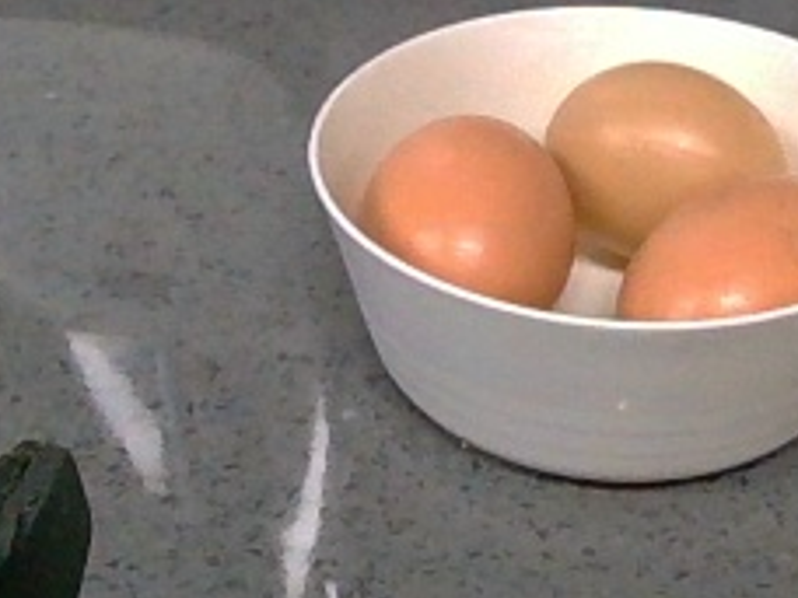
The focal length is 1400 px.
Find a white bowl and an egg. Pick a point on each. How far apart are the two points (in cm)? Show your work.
White bowl: at (575, 393), depth ≈ 22.8 cm
Egg: at (467, 201), depth ≈ 25.9 cm
Gap across the image ≈ 3.6 cm
Depth gap = 25.9 − 22.8 = 3.1 cm
Straight-line distance = √(gap across the image² + depth gap²) = √(3.6² + 3.1²) = 4.8 cm
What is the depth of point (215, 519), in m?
0.24
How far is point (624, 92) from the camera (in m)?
0.29
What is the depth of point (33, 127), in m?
0.36
